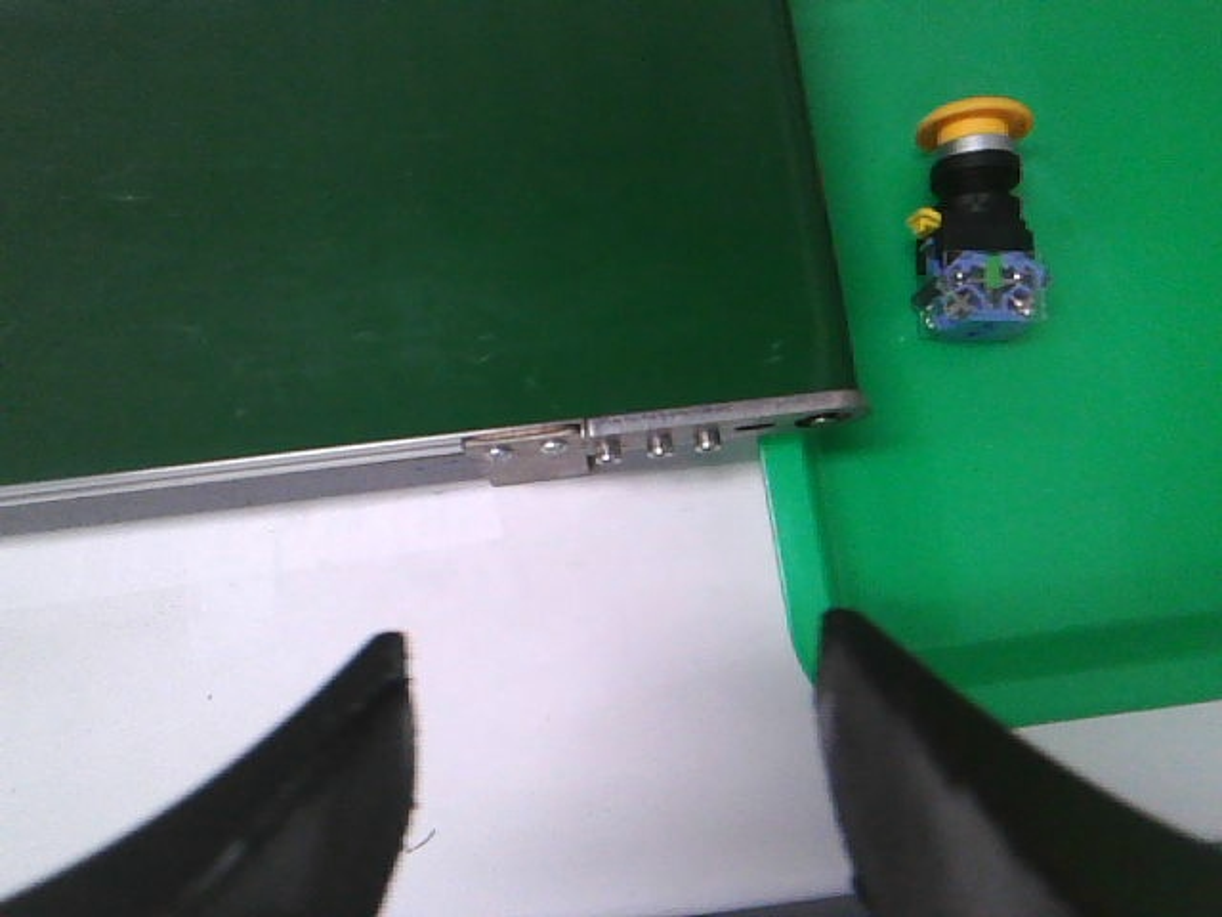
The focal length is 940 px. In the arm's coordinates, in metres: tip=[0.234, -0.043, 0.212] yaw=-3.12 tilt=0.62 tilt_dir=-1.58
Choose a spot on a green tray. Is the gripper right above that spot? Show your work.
Green tray: pixel (1070, 497)
Where the gripper would land: (616, 694)
Offset right in the picture ≈ 0.159 m
Offset up in the picture ≈ 0.064 m
Picture right, in the arm's axes = (cos(yaw), sin(yaw)) = (cos(-3.12), sin(-3.12)) = (-1.000, -0.022)
Picture up, in the arm's axes = (-sin(yaw), cos(yaw)) = (0.022, -1.000)
Move = offset right × picture right + offset up × picture up = 0.159 × (-1.000, -0.022) + 0.064 × (0.022, -1.000) = (-0.158, -0.067) m
Target = tip + move = (0.234, -0.043) + (-0.158, -0.067) = (0.076, -0.110) m
Length of the move = √((-0.158)² + (-0.067)²) = 0.172 m
Lined up (within 0.02 m)? 0.172 ≥ 0.02, so no
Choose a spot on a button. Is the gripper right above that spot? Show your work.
Button: pixel (978, 228)
Where the gripper would land: (616, 694)
Offset right in the picture ≈ 0.125 m
Offset up in the picture ≈ 0.150 m
Picture right, in the arm's axes = (cos(yaw), sin(yaw)) = (cos(-3.12), sin(-3.12)) = (-1.000, -0.022)
Picture up, in the arm's axes = (-sin(yaw), cos(yaw)) = (0.022, -1.000)
Move = offset right × picture right + offset up × picture up = 0.125 × (-1.000, -0.022) + 0.150 × (0.022, -1.000) = (-0.122, -0.153) m
Target = tip + move = (0.234, -0.043) + (-0.122, -0.153) = (0.112, -0.196) m
Length of the move = √((-0.122)² + (-0.153)²) = 0.196 m
Lined up (within 0.02 m)? 0.196 ≥ 0.02, so no
